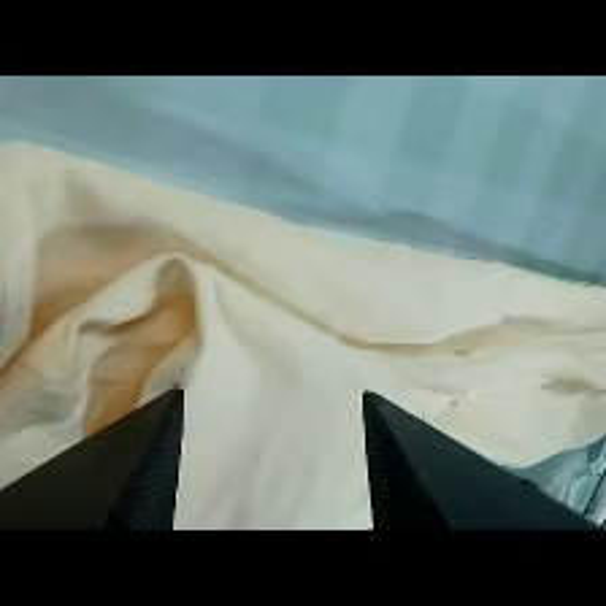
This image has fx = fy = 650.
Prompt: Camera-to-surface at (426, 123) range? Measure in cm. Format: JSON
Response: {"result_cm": 27.7}

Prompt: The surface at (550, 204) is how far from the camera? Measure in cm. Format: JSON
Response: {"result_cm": 39.5}

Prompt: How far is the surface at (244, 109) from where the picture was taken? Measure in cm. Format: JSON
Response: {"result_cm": 20.9}

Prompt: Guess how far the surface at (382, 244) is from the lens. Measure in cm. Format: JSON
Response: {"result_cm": 29.0}

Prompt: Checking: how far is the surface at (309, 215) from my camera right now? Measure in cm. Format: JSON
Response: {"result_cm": 25.2}

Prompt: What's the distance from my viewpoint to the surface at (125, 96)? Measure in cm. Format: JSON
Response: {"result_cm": 17.9}

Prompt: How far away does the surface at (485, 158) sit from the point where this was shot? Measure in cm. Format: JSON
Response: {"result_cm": 32.2}

